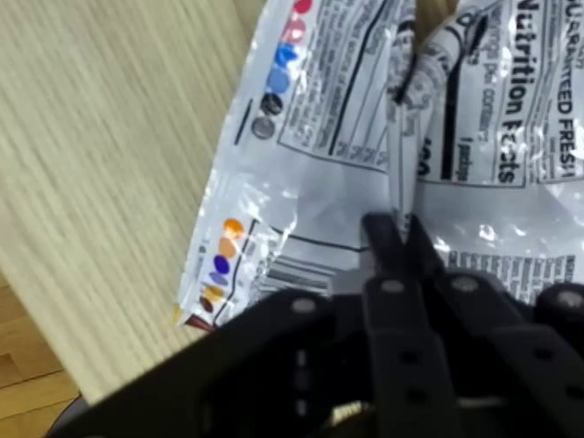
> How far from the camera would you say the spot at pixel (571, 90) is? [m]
0.157
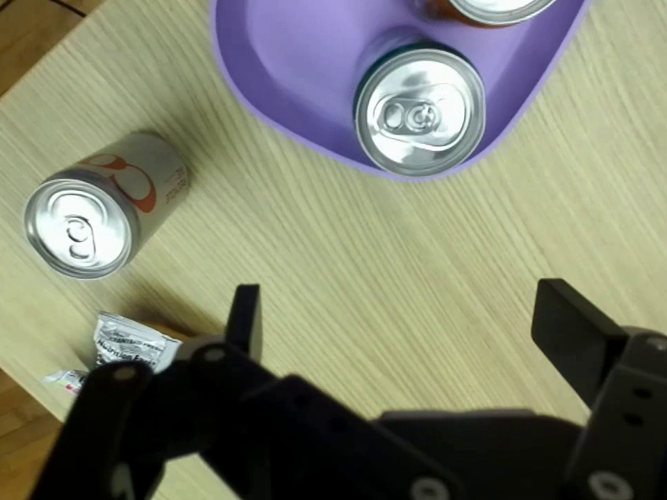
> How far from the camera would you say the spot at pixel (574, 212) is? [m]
0.341
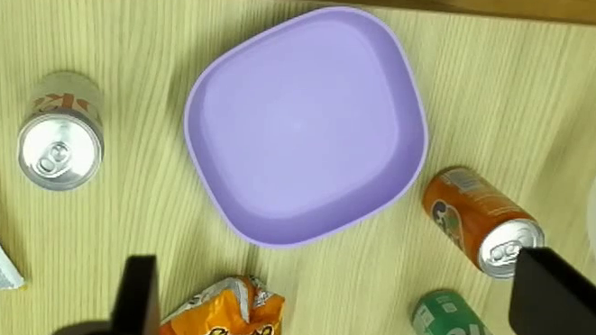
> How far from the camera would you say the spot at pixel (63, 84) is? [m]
0.470
